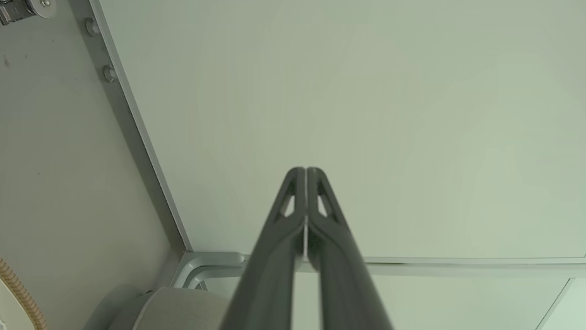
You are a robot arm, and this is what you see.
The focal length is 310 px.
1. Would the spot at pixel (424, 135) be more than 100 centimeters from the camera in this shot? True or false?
false
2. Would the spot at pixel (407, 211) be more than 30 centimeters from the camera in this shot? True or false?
true
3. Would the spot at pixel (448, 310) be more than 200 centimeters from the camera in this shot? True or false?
false
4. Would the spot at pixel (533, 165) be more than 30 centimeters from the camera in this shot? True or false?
true
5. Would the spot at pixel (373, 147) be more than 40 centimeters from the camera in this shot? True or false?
true
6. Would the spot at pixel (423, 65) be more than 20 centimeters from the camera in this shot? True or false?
true
